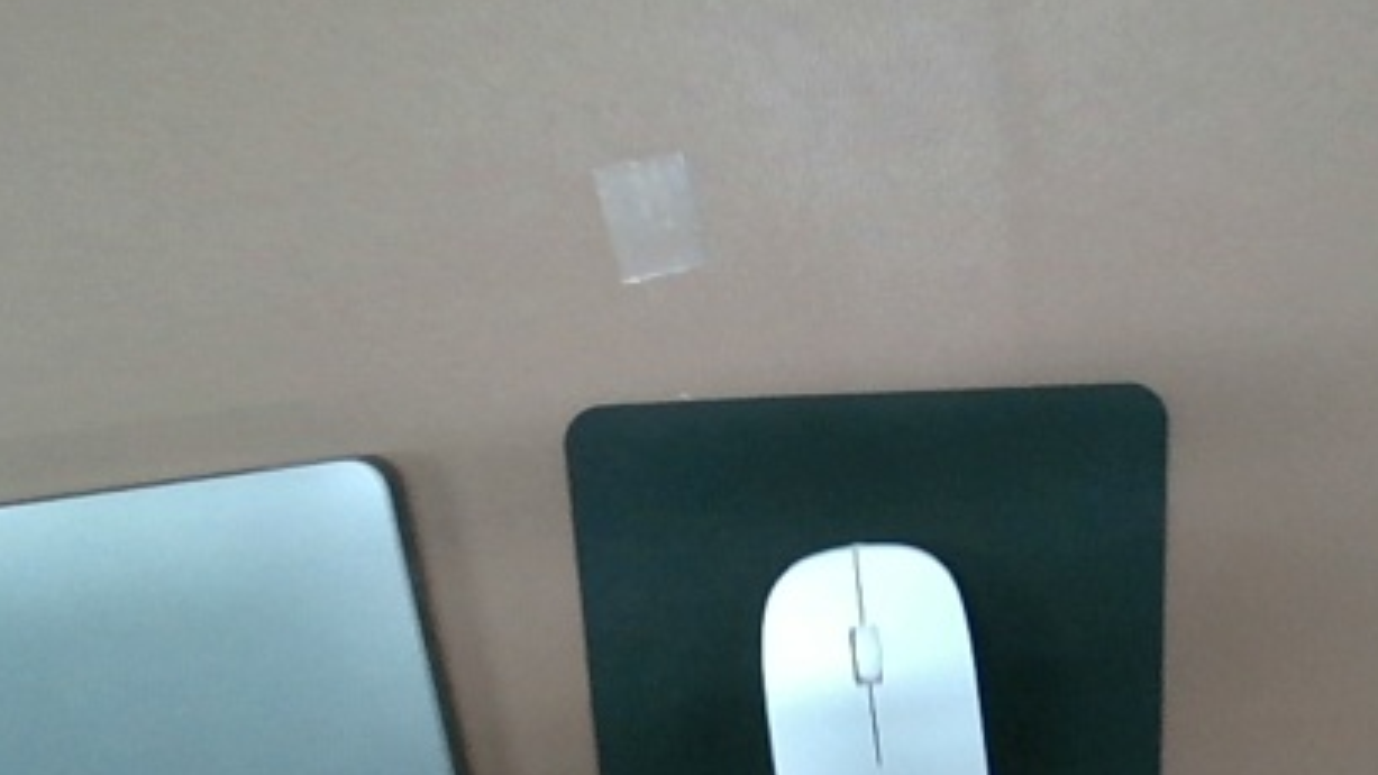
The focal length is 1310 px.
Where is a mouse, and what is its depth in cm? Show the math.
Position in the image: (870, 672)
Endpoints: (773, 749), (980, 723)
Apparent size = √((980 − 773)² + (749 − 723)²) = 209 px
Actual size ≈ 5.7 cm
Distance from the camera = focal length × actual size / apparent size = 1310 × 5.7 / 209 = 35.7 cm
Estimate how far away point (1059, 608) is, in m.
0.36
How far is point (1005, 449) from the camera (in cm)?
35.2
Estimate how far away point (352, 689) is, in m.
0.36
